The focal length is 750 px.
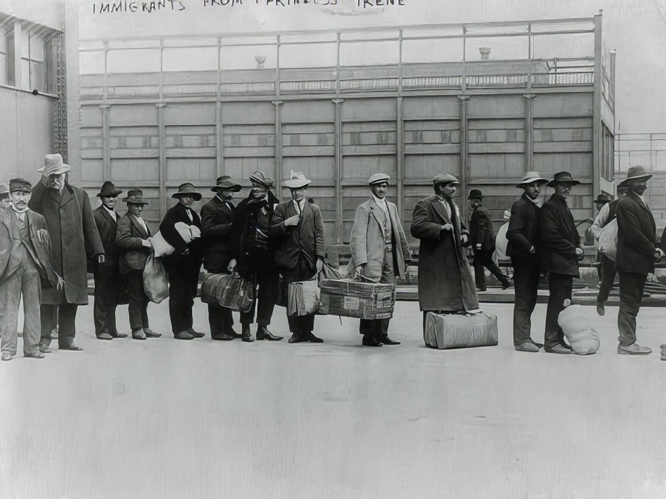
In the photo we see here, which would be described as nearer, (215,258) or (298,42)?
(298,42)

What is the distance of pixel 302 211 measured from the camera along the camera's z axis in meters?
7.30

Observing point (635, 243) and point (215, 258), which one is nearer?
point (635, 243)

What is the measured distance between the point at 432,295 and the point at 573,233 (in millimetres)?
1374

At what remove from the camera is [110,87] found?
720 centimetres

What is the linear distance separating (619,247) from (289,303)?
9.88 feet

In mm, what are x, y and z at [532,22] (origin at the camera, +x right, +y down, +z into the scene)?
(1598, -1820, 6058)

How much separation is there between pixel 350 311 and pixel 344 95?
2.08 m

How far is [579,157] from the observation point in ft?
22.1

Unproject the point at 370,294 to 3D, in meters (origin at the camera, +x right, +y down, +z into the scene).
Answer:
(0.34, 0.40, 6.77)

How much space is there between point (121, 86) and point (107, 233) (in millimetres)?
1495

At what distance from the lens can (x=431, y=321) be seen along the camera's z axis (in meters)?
6.89

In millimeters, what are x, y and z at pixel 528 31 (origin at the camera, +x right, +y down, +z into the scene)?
(1583, -1773, 6128)

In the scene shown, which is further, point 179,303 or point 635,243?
point 179,303

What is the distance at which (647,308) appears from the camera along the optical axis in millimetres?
6242

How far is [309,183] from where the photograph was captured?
7.29 m

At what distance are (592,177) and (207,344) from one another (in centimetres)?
391

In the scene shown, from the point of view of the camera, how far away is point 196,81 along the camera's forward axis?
7201 millimetres

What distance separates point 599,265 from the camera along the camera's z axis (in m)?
7.28

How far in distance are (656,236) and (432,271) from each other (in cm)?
193

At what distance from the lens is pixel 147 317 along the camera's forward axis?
7980 millimetres
